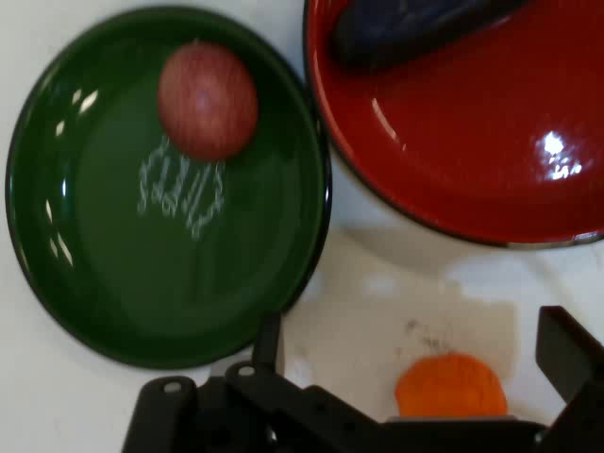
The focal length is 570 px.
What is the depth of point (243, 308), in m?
0.373
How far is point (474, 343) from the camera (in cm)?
33.9
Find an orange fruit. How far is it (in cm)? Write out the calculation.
Pixel: (449, 386)
Endpoints: (395, 385), (501, 385)
Span in the image = 501 − 395 = 106 px
Physical span ≈ 5.8 cm
Depth = focal length × physical span / span in the image = 570 × 5.8 / 106 = 31.2 cm
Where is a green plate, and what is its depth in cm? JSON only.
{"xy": [114, 273], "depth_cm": 40.1}
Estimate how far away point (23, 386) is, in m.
0.422
